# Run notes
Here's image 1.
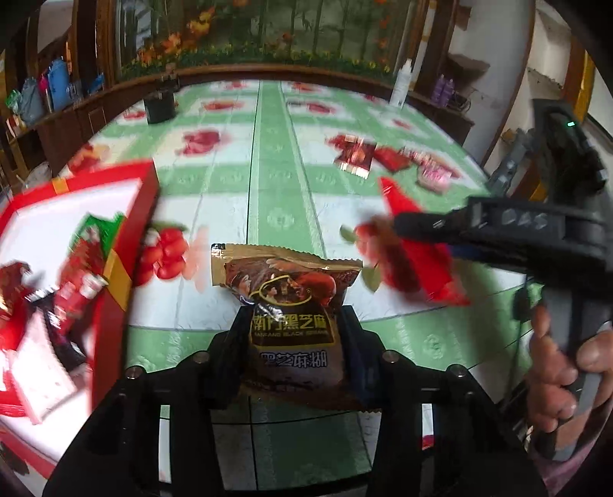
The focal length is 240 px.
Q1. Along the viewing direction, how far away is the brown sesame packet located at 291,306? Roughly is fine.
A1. 11 cm

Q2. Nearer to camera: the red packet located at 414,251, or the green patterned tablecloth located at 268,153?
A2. the red packet

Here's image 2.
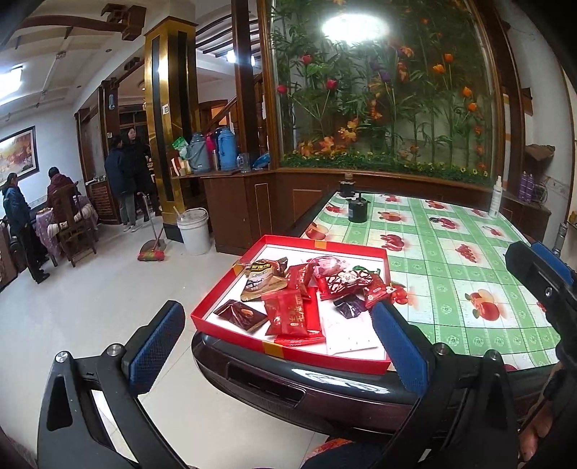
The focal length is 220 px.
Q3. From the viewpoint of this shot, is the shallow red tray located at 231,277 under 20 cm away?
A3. no

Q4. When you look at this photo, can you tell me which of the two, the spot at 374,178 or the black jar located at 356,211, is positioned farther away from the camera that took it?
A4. the spot at 374,178

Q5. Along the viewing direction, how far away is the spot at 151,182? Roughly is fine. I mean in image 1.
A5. 18 cm

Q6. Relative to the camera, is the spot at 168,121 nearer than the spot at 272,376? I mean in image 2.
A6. no

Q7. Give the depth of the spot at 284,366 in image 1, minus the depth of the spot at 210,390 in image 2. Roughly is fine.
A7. -73 cm

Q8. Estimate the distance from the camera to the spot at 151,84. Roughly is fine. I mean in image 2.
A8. 165 cm

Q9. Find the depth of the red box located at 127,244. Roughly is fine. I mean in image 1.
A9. 13 cm

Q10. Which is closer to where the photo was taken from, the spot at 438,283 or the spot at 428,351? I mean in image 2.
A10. the spot at 428,351

